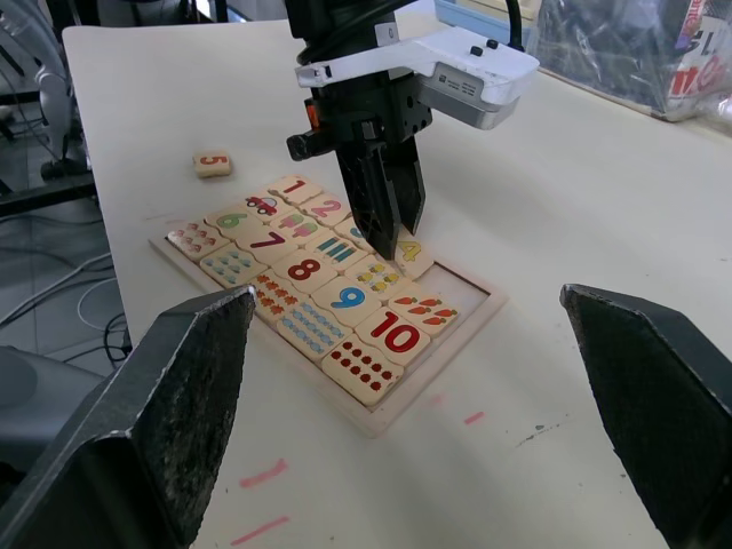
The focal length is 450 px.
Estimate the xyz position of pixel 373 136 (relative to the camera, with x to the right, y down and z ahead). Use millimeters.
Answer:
(4, -70, 230)

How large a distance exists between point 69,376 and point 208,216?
211 millimetres

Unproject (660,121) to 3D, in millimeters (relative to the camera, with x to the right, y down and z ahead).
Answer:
(339, -173, 502)

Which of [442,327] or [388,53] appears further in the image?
[442,327]

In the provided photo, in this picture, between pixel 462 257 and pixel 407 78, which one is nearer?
pixel 407 78

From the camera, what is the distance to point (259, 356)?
23.1 centimetres

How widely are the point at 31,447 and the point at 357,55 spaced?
1.223 feet

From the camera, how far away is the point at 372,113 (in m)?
0.224

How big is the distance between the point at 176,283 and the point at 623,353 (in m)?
0.248

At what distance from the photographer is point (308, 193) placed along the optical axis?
33.6 cm

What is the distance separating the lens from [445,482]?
189mm

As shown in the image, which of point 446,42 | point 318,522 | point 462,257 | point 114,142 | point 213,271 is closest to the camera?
point 318,522

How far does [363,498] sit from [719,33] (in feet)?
1.846

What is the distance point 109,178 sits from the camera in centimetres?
35.1

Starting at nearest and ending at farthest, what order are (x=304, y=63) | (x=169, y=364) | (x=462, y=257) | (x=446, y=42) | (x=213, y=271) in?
(x=169, y=364)
(x=446, y=42)
(x=304, y=63)
(x=213, y=271)
(x=462, y=257)

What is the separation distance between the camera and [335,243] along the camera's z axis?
0.297 m

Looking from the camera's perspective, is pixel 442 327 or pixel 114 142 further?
pixel 114 142

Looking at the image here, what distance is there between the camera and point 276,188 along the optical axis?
342mm

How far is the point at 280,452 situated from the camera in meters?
0.194

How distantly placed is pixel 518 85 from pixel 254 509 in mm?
209

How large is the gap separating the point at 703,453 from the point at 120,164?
1.350 feet

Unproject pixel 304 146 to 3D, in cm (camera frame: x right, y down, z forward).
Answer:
(-3.1, -6.5, 23.0)

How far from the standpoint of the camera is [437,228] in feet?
1.066
